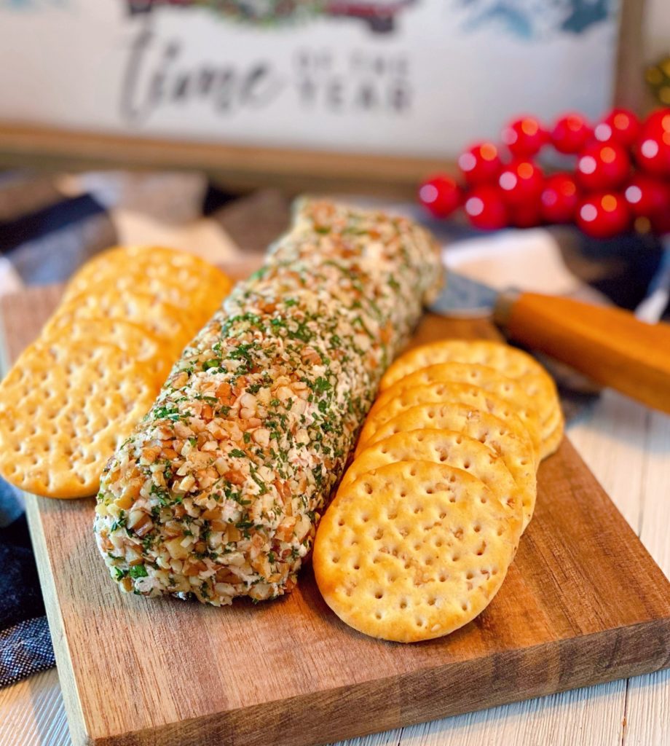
Q1. What's farther from the viewpoint: the metal knife blade seen at (464, 298) or the cheese log seen at (264, 412)?
A1. metal knife blade

Q2. More than 9.2 centimeters wide: is that true of the stack of round cracker seen at (437, 490)? (Y/N)
A2. N

Q3. Jaw opening for the round cracker seen at (412, 551) (cm)? Leave out the unit.
A3. 6.4

Q4. Would you say the cheese log seen at (264, 412) is wider than 3 centimeters? (Y/N)
A4. Y

